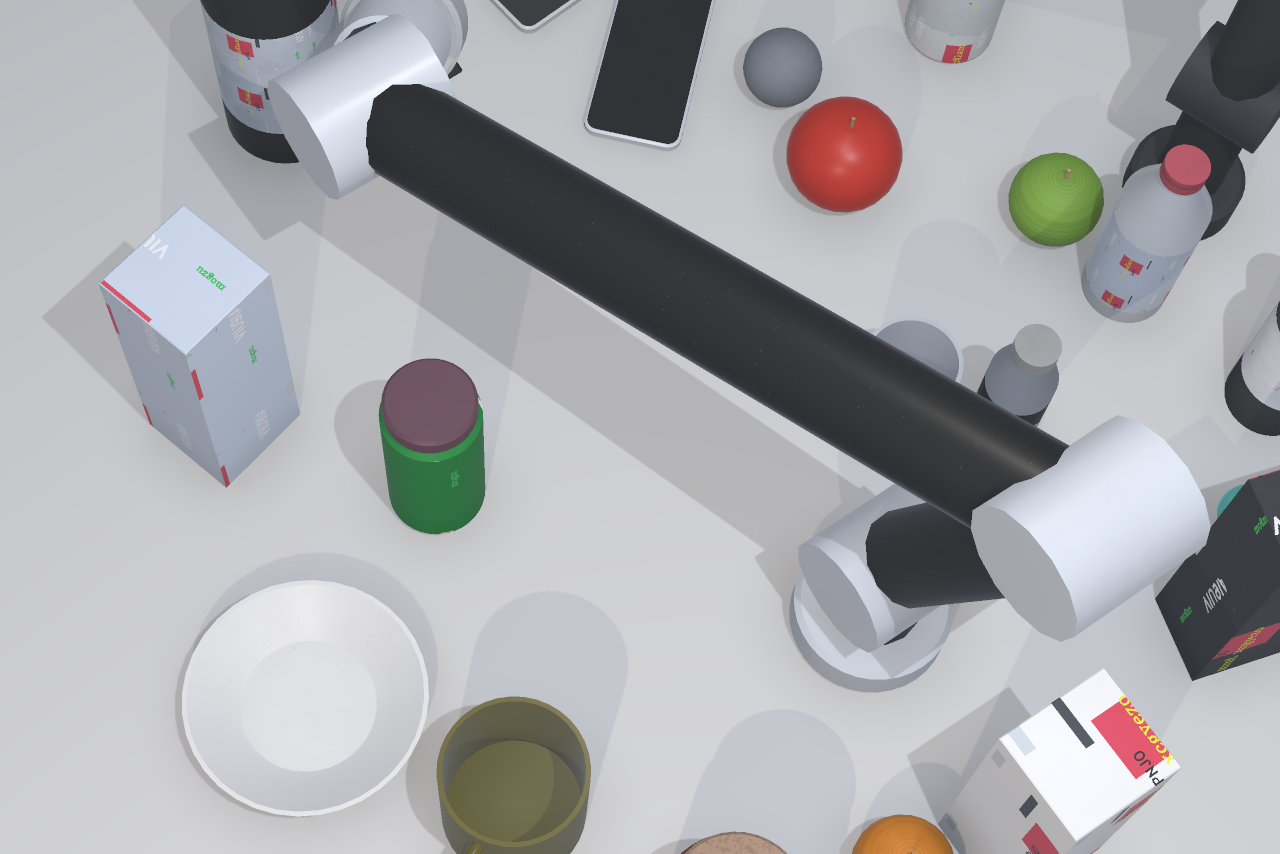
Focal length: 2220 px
less depth (the box at [203, 344] vs the ball at [782, 67]) ... box
depth at the plate at [305, 698] (feet) ... 5
which nearer pixel [277, 334] or pixel [778, 138] ... pixel [277, 334]
